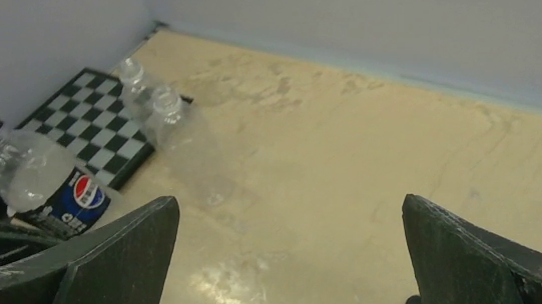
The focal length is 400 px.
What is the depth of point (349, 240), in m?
0.519
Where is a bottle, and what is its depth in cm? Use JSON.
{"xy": [45, 187], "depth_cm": 29.4}
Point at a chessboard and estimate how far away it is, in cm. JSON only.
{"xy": [85, 117], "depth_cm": 74.4}
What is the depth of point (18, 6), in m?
0.724
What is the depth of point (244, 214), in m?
0.572
